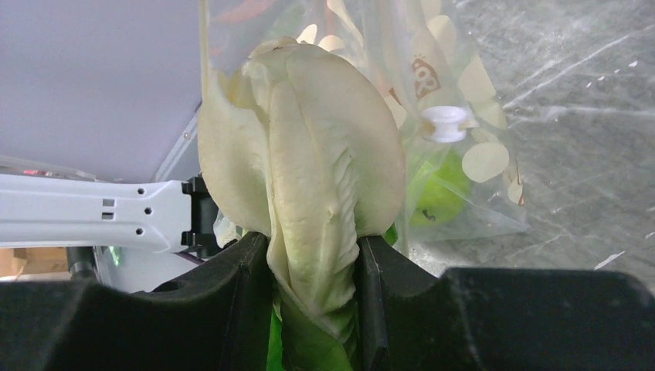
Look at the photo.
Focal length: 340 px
> Can you tell how far point (599, 144) is from the camera?
Roughly 26.4cm
> Where along the depth axis is point (178, 45), counting from the camera?
Roughly 50.5cm
> Which of point (570, 250) and point (358, 183) is the camera farther from?
Point (570, 250)
> How far is point (331, 121) from where the picture was taken?
Roughly 9.8cm
